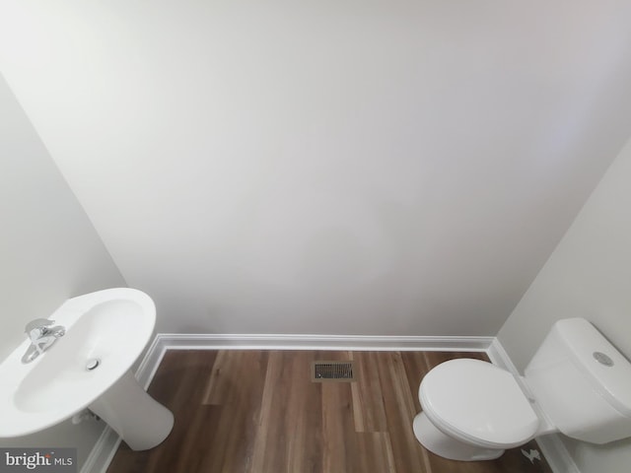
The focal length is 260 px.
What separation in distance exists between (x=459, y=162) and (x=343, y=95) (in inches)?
20.5

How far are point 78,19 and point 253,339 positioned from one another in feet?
5.23

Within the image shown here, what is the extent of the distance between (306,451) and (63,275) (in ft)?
4.33

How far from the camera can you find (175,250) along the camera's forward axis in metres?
1.27

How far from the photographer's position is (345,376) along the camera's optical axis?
1559mm

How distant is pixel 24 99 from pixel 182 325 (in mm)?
1246

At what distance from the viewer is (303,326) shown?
62.9 inches

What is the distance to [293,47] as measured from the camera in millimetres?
822

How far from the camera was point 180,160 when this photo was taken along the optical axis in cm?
102

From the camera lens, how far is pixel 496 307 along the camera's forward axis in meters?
1.50

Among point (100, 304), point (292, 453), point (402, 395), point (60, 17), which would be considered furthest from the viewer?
point (402, 395)

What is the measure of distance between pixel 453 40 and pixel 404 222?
0.66 meters

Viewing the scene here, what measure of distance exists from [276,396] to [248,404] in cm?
15

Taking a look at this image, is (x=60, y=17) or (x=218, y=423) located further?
(x=218, y=423)

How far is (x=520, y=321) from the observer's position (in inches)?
58.0

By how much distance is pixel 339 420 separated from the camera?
1368 millimetres

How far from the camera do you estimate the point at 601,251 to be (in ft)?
3.40

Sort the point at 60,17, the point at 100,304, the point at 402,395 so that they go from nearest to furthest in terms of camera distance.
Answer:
the point at 60,17 → the point at 100,304 → the point at 402,395

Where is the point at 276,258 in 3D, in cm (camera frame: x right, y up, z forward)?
(-19, -11, 130)

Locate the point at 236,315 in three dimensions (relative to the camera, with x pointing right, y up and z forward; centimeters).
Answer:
(-47, -47, 154)

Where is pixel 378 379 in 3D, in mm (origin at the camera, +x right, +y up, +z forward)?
(371, -850, 1550)

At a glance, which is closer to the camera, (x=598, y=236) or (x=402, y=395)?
(x=598, y=236)

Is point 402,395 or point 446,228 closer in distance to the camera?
point 446,228
